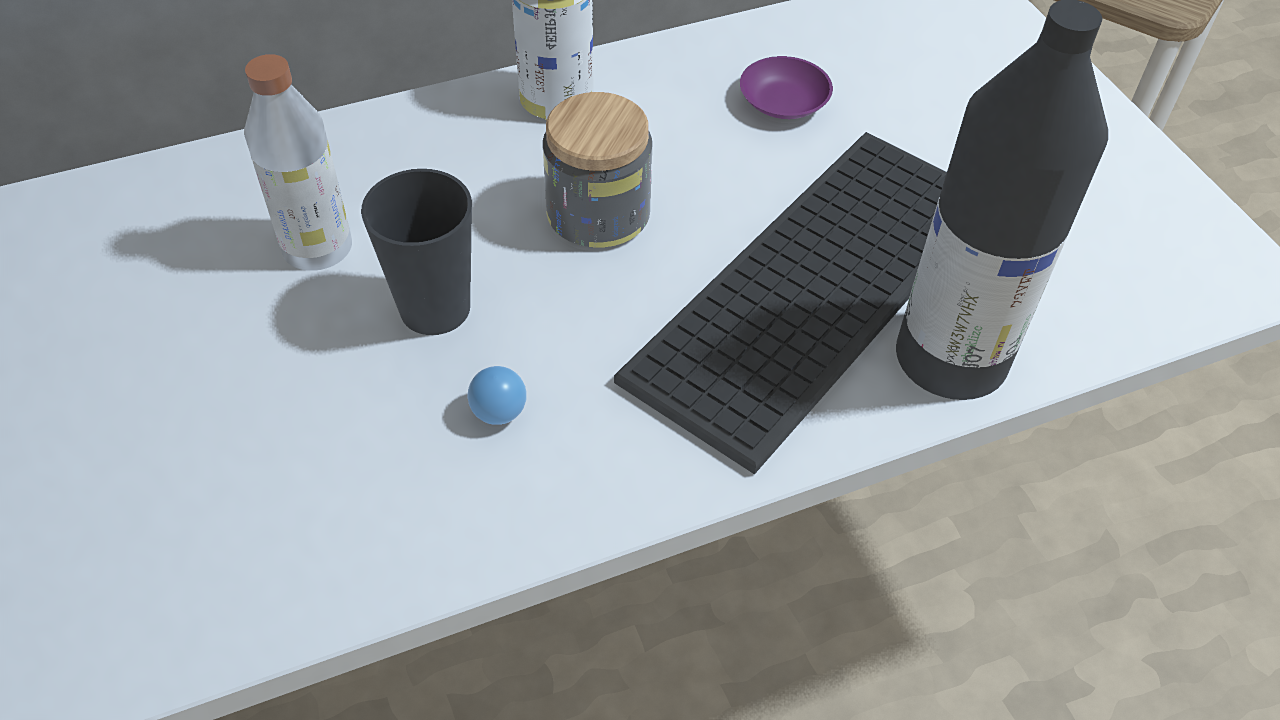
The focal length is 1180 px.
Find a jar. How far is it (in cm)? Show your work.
Position in the image: (597, 169)
Edge pixels: (598, 92), (598, 246)
Span in pixels = 246 - 92 = 154 px
Real span ≈ 12.3 cm
Depth = focal length * real span / span in pixels = 1180 * 12.3 / 154 = 94.2 cm
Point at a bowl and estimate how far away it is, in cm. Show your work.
Position in the image: (786, 87)
Edge pixels: (740, 87), (832, 87)
Span in pixels = 832 - 740 = 92 px
Real span ≈ 8.5 cm
Depth = focal length * real span / span in pixels = 1180 * 8.5 / 92 = 109.0 cm
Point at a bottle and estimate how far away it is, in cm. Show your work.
Position in the image: (295, 168)
Edge pixels: (256, 173), (329, 150)
Span in pixels = sqrt((329 - 256)^2 + (173 - 150)^2) = 77 px
Real span ≈ 5.7 cm
Depth = focal length * real span / span in pixels = 1180 * 5.7 / 77 = 87.4 cm
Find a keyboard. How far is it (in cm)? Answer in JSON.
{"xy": [793, 305], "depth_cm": 92.3}
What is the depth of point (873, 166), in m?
1.025
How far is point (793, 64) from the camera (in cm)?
111.3
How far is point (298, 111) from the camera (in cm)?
85.7
